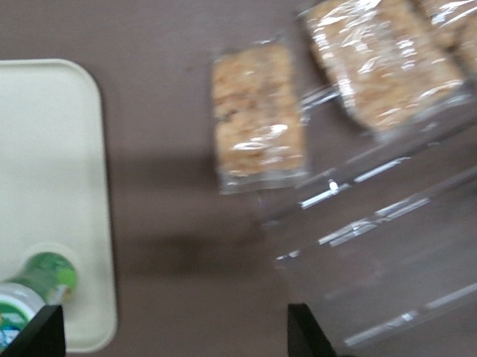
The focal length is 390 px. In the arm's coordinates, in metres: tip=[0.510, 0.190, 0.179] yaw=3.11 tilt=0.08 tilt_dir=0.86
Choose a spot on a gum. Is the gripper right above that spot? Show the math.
Gum: at (21, 300)
Spot straight below the gripper: (204, 196)
Offset right in the image ~ -0.129 m
Offset up in the image ~ -0.057 m
Image right, in the arm's axes = (cos(yaw), sin(yaw)) = (cos(3.11), sin(3.11)) = (-1.000, 0.032)
Image up, in the arm's axes = (-sin(yaw), cos(yaw)) = (-0.032, -1.000)
Move = offset right * image right + offset up * image up = -0.129 * (-1.000, 0.032) + (-0.057) * (-0.032, -1.000) = (0.131, 0.053) m
New position = tip + move = (0.510, 0.190) + (0.131, 0.053) = (0.641, 0.243) m
Length of the move = sqrt(0.131**2 + 0.053**2) = 0.141 m
Lined up (within 0.02 m)? 0.141 >= 0.02, so no
